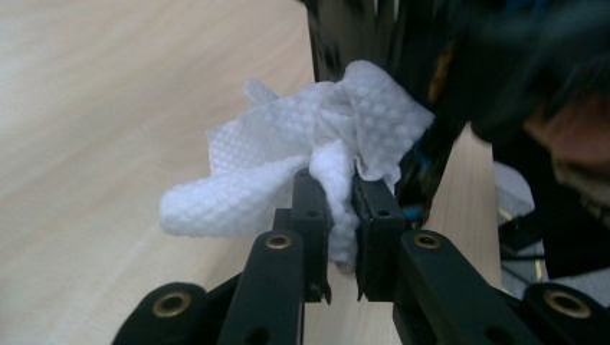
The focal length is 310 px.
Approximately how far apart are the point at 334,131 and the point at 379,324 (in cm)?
13.6

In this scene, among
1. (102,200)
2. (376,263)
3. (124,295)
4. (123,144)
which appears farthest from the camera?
(123,144)

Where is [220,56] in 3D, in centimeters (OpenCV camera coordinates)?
(-7.4, -10.2, 27.3)

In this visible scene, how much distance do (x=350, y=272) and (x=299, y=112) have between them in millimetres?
55

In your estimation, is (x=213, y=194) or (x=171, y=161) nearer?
(x=213, y=194)

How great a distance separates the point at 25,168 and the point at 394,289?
0.186m

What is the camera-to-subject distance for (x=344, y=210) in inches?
3.47

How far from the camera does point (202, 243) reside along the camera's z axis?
17.0cm

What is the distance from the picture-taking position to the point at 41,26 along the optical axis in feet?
0.705

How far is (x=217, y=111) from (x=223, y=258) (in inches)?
4.49

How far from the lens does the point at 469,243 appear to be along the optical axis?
0.256 metres

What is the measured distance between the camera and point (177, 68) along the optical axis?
243mm

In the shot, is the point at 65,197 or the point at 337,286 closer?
the point at 65,197

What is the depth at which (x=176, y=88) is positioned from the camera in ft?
0.757

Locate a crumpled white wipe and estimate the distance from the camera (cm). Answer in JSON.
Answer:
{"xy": [328, 167], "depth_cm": 9.4}

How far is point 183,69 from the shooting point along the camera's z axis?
24.5cm

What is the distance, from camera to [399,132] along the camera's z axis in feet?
0.290

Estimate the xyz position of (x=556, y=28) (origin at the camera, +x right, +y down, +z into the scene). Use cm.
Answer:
(5.1, -2.9, 6.3)
